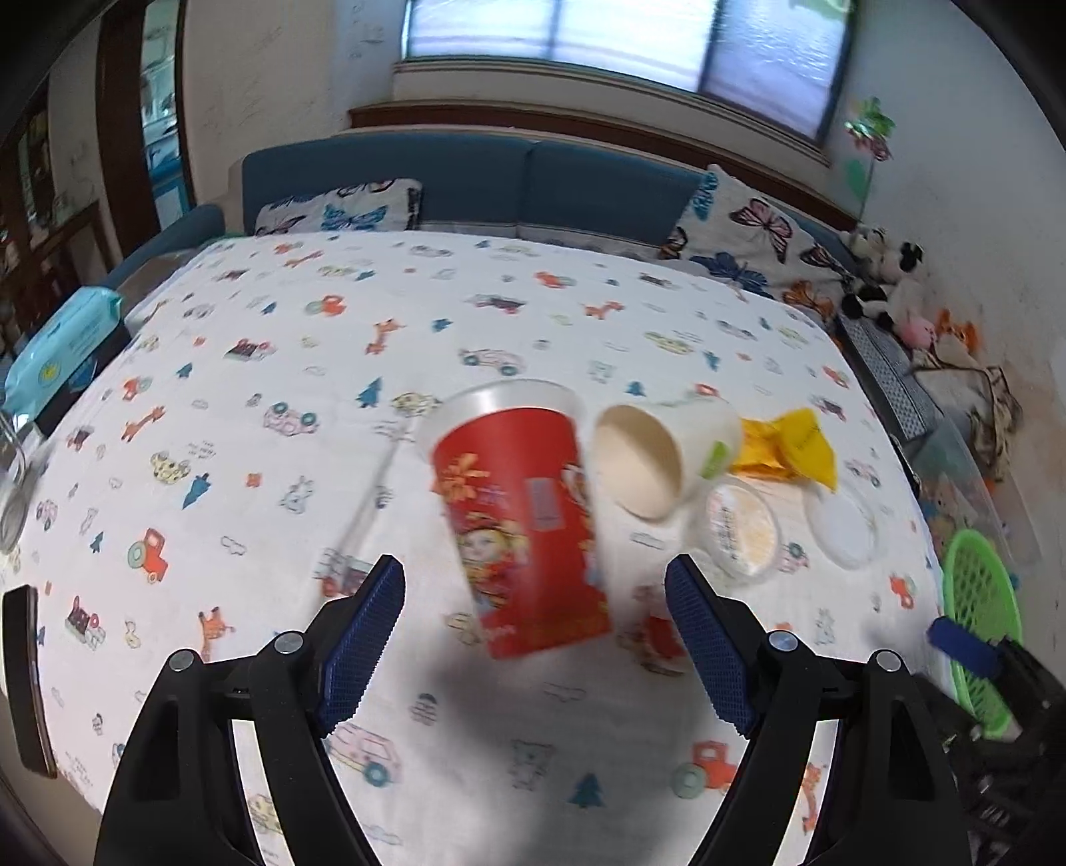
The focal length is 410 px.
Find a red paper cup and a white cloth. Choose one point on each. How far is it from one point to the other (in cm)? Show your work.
Red paper cup: pixel (501, 443), depth: about 17.8 cm
White cloth: pixel (553, 756), depth: about 15.9 cm
Difference across the image: about 15.3 cm
Depth difference = 17.8 - 15.9 = 1.9 cm
Distance = sqrt(difference across the image^2 + depth difference^2) = sqrt(15.3^2 + 1.9^2) = 15.4 cm
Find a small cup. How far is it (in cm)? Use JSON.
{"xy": [657, 449], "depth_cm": 23.5}
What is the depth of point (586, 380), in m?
0.325
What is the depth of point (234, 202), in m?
1.016
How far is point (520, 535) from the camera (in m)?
0.163
